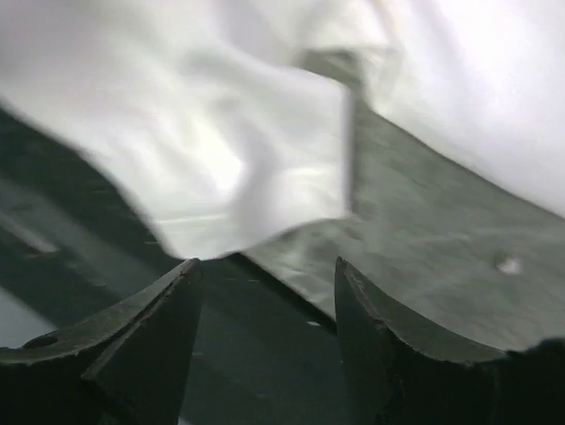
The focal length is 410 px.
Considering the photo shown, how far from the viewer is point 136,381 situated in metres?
0.08

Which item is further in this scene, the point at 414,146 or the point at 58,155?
the point at 58,155

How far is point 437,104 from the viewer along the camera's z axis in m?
0.16

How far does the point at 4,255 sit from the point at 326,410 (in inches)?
8.22

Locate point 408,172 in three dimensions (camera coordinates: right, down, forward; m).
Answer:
(0.053, -0.017, 0.170)

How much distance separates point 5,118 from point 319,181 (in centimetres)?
16.9

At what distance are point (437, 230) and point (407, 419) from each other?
0.411 feet

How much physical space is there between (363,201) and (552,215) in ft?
0.24

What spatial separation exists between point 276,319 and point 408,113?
118mm

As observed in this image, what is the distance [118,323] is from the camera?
0.09m

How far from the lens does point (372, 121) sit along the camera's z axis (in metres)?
0.17

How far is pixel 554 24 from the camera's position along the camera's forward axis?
14.0cm

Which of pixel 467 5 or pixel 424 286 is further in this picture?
pixel 424 286

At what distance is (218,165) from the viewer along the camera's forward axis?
6.08 inches

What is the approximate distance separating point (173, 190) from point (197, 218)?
1.5 cm

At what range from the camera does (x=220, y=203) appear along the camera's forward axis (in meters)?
0.16

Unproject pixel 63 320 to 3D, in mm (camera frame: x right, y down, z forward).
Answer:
(-135, 66, 247)

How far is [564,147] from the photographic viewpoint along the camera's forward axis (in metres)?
0.15

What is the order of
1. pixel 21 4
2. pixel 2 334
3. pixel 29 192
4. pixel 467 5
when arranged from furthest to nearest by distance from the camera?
pixel 2 334 → pixel 29 192 → pixel 21 4 → pixel 467 5

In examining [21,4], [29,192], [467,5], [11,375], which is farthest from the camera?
[29,192]

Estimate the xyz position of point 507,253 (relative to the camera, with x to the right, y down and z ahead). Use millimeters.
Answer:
(95, 17, 170)

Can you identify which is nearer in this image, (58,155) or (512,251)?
(512,251)

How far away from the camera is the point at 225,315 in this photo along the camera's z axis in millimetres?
216
